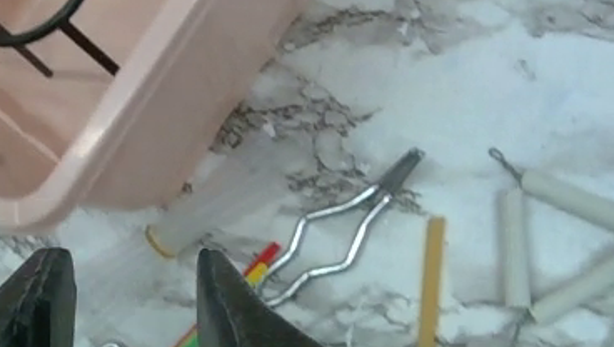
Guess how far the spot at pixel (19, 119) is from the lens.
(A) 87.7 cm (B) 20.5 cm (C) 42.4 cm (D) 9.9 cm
C
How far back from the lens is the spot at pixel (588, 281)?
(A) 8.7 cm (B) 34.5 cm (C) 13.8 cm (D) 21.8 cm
B
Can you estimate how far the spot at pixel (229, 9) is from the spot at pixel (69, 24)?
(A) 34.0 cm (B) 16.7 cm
B
